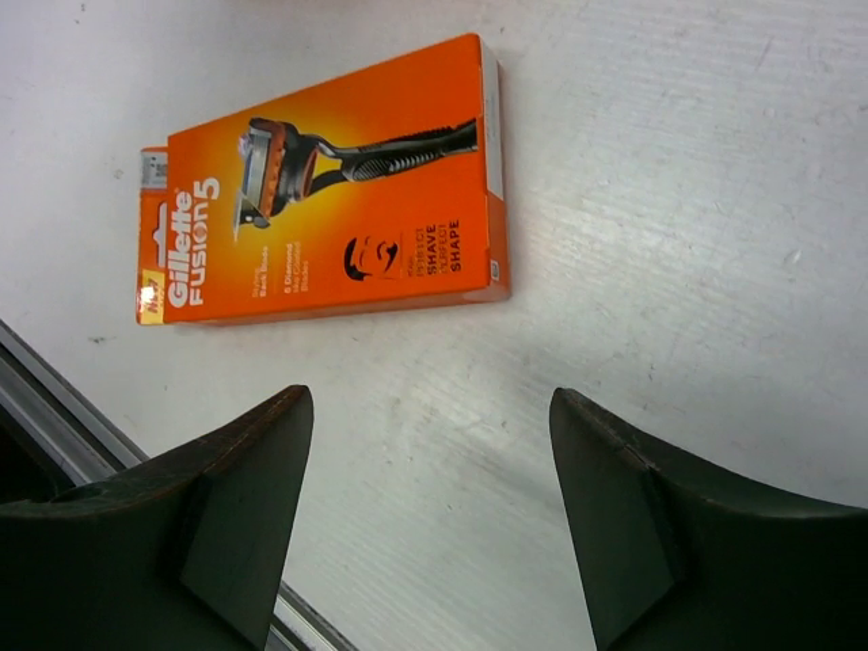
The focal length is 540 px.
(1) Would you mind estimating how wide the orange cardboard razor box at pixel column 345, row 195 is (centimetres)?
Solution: Close to 10.1cm.
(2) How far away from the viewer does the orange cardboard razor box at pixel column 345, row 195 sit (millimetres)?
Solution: 223mm, roughly.
